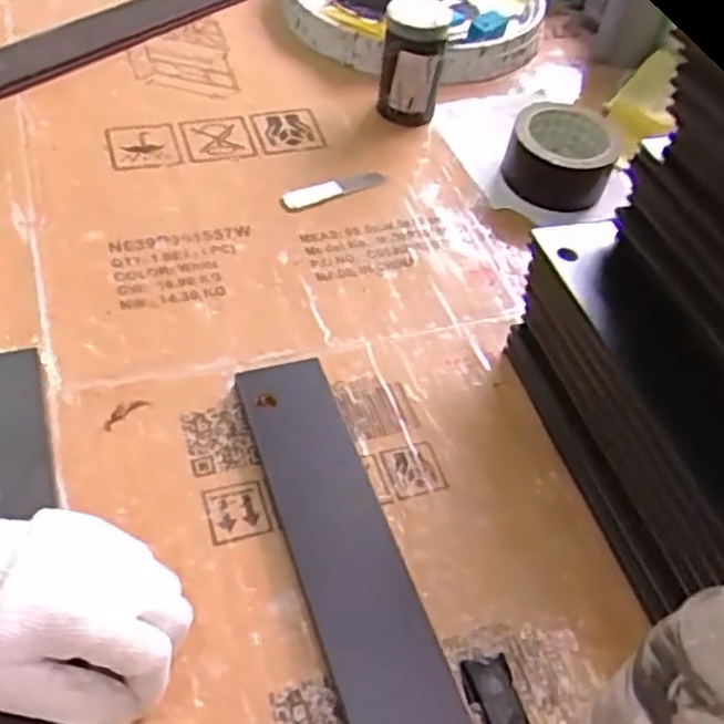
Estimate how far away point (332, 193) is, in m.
0.659
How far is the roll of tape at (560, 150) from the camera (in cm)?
67.5
